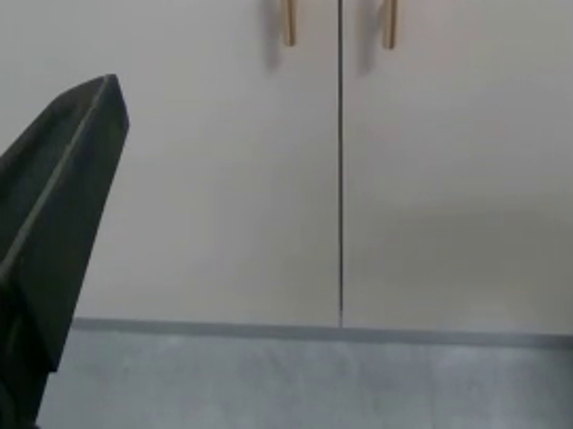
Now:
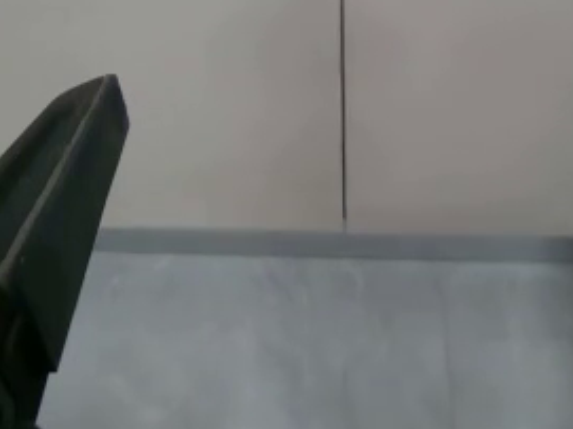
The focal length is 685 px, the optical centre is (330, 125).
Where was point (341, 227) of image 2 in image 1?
[338, 320]
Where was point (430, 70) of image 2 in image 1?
[419, 201]
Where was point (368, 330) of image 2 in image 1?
[361, 412]
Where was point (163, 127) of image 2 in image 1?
[175, 240]
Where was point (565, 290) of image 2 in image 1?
[544, 372]
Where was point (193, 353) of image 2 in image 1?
out of view
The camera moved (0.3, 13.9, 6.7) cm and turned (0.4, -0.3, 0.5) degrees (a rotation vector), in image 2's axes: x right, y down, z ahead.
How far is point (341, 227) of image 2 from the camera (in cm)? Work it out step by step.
Same point in image 1: (338, 320)
Lens distortion: small
With the camera's turn undone = (338, 320) rotated by (-0.4, 0.3, -0.5) degrees = (343, 325)
Shift in y = 325 - 227 = 98 px
Pixels from centre = 325 - 125 = 200 px
Depth = (focal length * move down - pixels from centre * move ahead) / shift = (685 * 13.9 - 200 * 6.7) / 98 = (9521.5 - 1340) / 98 = 8181.5 / 98 = 83.5 cm
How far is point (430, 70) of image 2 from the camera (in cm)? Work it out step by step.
Same point in image 1: (419, 201)
Lens distortion: small
With the camera's turn undone = (419, 201) rotated by (-0.4, 0.3, -0.5) degrees = (423, 205)
Shift in y = 205 - 70 = 135 px
Pixels from centre = 205 - 125 = 80 px
Depth = (focal length * move down - pixels from centre * move ahead) / shift = (685 * 13.9 - 80 * 6.7) / 135 = (9521.5 - 536) / 135 = 8985.5 / 135 = 66.6 cm
